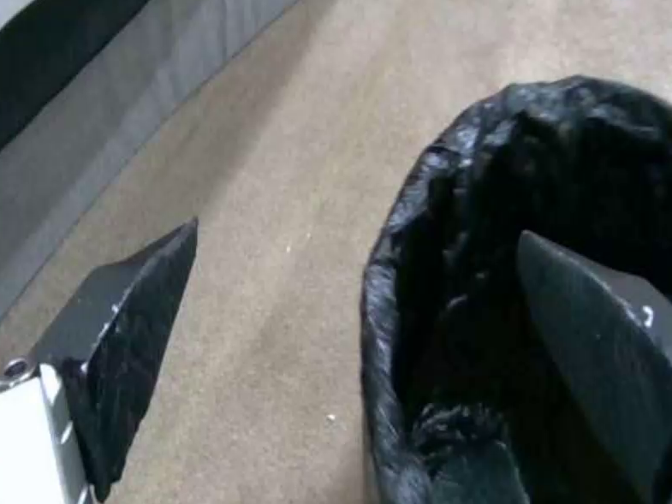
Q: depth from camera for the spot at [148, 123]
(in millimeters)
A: 580
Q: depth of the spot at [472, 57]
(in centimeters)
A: 70.5
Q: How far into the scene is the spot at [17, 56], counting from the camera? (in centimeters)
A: 29.8
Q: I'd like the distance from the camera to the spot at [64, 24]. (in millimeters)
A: 329
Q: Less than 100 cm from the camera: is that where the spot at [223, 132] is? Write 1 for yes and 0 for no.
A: 1
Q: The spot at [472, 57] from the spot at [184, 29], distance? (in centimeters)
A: 46.2
